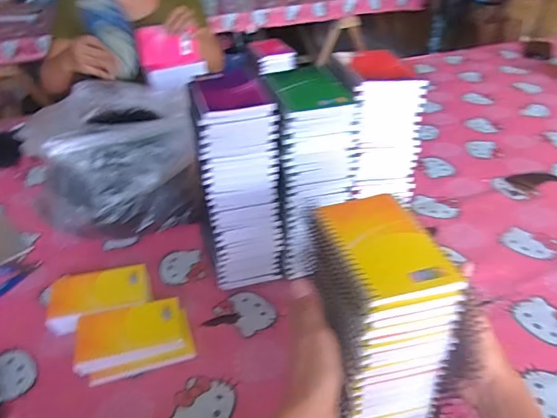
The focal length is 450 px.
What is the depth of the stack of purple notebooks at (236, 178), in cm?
62.6
